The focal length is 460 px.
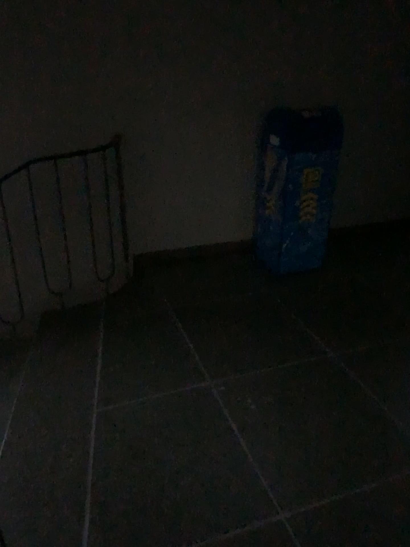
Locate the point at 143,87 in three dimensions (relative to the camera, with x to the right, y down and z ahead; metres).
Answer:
(-0.39, -1.14, 2.91)

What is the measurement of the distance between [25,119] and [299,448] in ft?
7.73

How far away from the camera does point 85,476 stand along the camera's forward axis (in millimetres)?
1707

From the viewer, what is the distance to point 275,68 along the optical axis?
3135 millimetres

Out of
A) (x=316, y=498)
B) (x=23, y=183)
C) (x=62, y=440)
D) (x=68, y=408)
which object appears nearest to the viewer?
(x=316, y=498)

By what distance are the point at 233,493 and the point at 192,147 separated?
226cm

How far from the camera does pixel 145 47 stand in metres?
2.82

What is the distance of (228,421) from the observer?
77.2 inches

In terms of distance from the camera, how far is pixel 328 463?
1.75m

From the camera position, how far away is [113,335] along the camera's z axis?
2541 millimetres

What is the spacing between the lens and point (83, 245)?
315 centimetres

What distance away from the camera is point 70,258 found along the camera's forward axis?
3.13 meters

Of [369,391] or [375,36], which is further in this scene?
[375,36]

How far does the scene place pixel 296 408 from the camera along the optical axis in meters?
2.03

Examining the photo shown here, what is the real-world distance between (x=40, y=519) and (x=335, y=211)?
308cm

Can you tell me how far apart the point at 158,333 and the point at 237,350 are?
1.50ft

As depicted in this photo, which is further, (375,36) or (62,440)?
(375,36)

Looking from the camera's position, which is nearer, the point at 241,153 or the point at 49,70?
the point at 49,70

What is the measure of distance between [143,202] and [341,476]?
7.12ft

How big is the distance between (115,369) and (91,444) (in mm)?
475

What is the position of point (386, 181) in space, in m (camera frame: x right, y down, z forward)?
(1.54, -0.73, 3.87)

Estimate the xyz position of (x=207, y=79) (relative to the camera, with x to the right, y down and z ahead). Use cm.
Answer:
(2, -124, 302)

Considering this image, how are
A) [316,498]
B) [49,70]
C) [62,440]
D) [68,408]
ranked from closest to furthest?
[316,498], [62,440], [68,408], [49,70]
